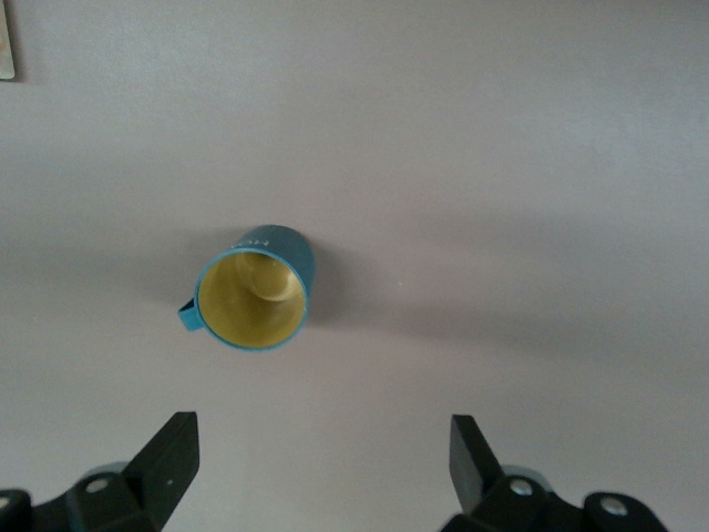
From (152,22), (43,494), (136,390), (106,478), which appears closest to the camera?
(106,478)

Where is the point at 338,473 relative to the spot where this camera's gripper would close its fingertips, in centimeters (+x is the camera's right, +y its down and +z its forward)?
(-1.0, 17.1, 31.3)

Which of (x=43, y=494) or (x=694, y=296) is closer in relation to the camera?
(x=694, y=296)

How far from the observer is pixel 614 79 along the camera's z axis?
350mm

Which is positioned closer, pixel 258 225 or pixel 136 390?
pixel 258 225

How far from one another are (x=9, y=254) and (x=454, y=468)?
0.458m

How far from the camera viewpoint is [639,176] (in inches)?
14.72

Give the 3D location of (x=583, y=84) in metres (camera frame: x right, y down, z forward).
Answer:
(0.187, -0.152, 0.352)

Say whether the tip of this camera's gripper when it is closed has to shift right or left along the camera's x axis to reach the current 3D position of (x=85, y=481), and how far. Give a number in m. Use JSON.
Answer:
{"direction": "left", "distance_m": 0.056}

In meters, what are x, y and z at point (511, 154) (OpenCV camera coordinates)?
(0.133, -0.098, 0.370)

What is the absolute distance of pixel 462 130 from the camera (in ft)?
1.196

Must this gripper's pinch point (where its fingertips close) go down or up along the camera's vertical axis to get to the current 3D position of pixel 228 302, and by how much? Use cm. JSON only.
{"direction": "up", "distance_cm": 3.0}

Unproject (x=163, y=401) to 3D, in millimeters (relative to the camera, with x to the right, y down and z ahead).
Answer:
(-206, 143, 453)

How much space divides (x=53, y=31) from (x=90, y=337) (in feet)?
0.911

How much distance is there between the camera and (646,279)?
15.84 inches

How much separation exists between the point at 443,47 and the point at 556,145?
5.02 inches

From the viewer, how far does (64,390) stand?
1.481 feet

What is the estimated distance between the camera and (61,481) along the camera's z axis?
1.601ft

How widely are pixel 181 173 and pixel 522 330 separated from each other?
1.159 ft

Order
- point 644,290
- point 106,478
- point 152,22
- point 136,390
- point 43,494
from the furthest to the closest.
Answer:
1. point 43,494
2. point 136,390
3. point 644,290
4. point 152,22
5. point 106,478

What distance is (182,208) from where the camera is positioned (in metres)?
0.390

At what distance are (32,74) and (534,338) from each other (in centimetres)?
50.9

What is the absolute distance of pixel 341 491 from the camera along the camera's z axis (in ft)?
1.591

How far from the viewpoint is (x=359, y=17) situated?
0.340 metres

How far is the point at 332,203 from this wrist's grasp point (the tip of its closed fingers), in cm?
25.2

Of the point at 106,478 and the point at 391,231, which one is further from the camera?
the point at 391,231

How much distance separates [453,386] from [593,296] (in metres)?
0.162
